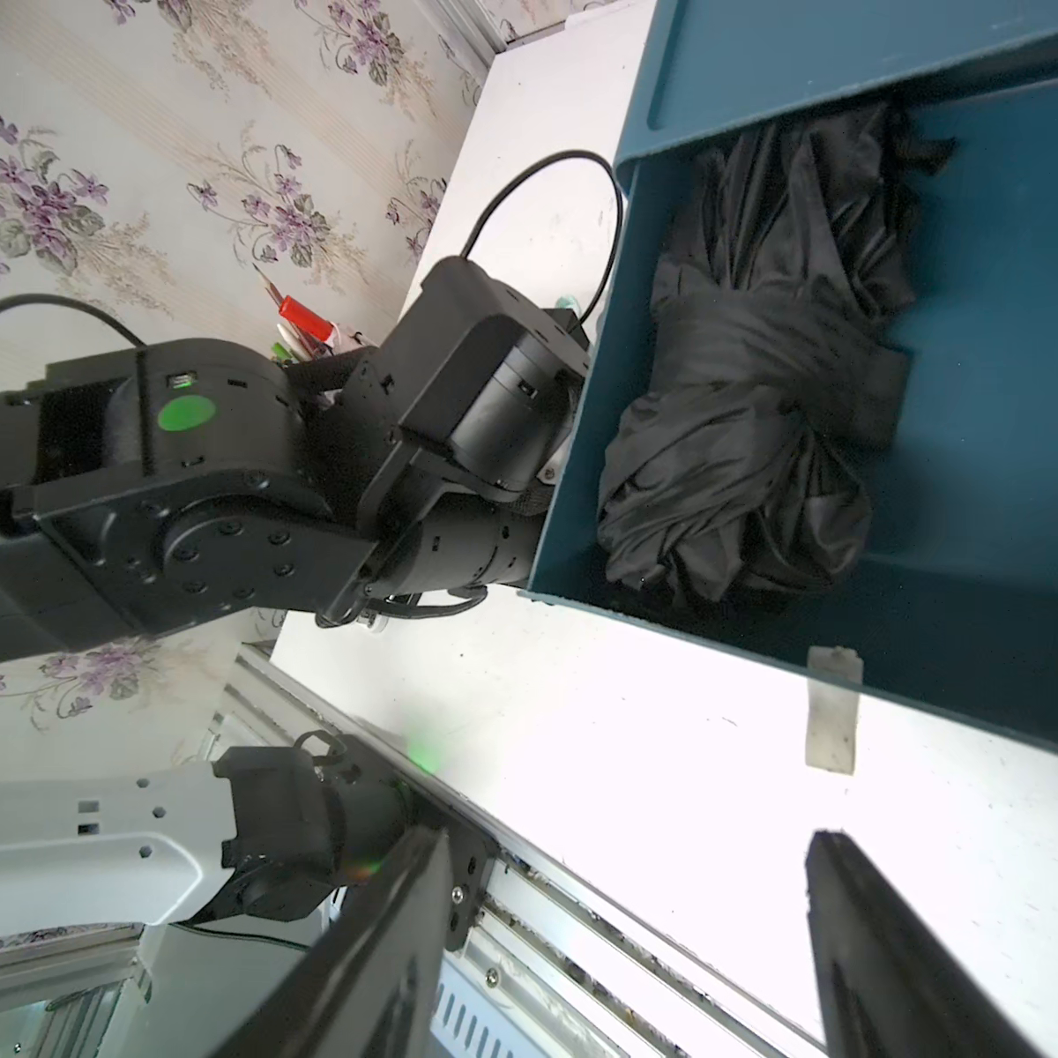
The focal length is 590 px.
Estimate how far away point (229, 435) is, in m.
0.170
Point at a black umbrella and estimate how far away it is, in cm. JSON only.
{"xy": [734, 497], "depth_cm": 16.4}
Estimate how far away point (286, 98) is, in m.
0.603
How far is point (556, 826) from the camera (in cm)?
38.5
